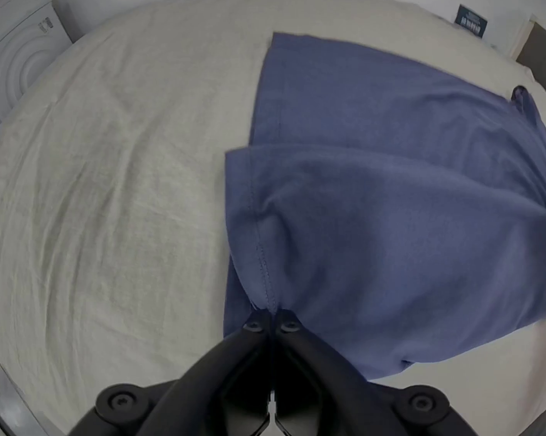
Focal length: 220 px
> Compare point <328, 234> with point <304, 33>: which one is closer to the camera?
point <328, 234>
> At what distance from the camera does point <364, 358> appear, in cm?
10.3 centimeters
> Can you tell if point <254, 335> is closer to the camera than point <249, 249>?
yes
